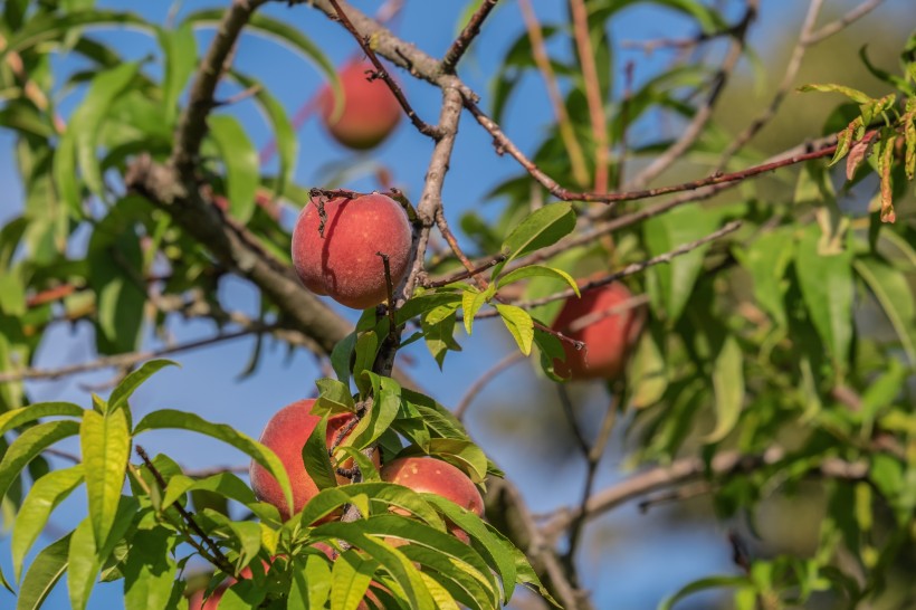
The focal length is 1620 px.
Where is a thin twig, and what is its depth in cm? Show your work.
Pixel: (642, 191)
Edges: (495, 144), (830, 154)
Size in the image = sqrt((830 - 495)^2 + (154 - 144)^2) = 335 px
Actual size: about 21.5 cm
Depth = focal length * actual size / size in the image = 1620 * 21.5 / 335 = 104.0 cm
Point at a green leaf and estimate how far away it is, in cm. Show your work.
Pixel: (222, 436)
Edges: (153, 411), (288, 476)
Size in the image = sqrt((288 - 153)^2 + (476 - 411)^2) = 150 px
Actual size: about 8.1 cm
Depth = focal length * actual size / size in the image = 1620 * 8.1 / 150 = 87.5 cm
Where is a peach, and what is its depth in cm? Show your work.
Pixel: (289, 454)
Edges: (273, 504), (314, 400)
Size in the image = sqrt((314 - 273)^2 + (504 - 400)^2) = 112 px
Actual size: about 6.8 cm
Depth = focal length * actual size / size in the image = 1620 * 6.8 / 112 = 98.4 cm
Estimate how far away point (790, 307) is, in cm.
157.1
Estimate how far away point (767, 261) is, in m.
1.533
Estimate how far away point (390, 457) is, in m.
0.998
